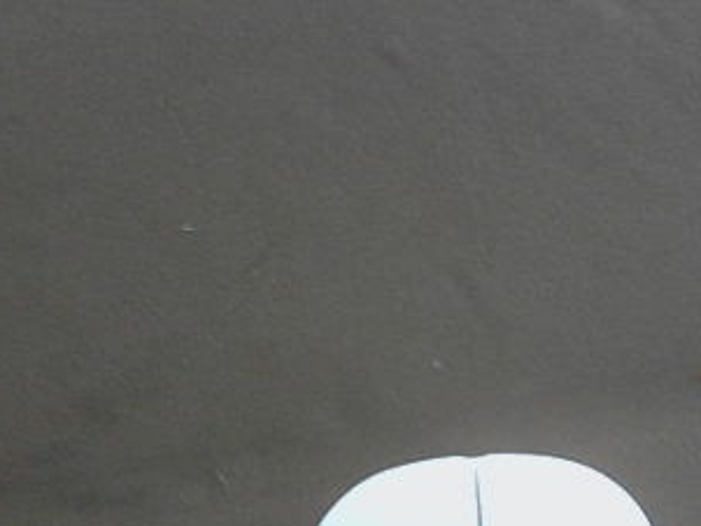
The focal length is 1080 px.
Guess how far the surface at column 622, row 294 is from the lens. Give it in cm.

Around 17.3 centimeters.

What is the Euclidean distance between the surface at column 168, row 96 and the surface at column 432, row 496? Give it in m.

Close to 0.078 meters.

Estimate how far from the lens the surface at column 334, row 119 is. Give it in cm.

I'd estimate 18.1 centimeters.

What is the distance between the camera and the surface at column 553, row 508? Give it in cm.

Approximately 15.5 centimeters.

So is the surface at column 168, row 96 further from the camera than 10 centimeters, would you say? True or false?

true

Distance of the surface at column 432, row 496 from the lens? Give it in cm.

The surface at column 432, row 496 sits about 15.9 centimeters away.

